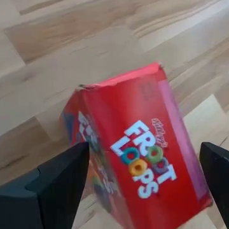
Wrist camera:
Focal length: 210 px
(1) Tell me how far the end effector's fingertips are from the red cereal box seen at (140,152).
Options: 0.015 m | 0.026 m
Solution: 0.026 m
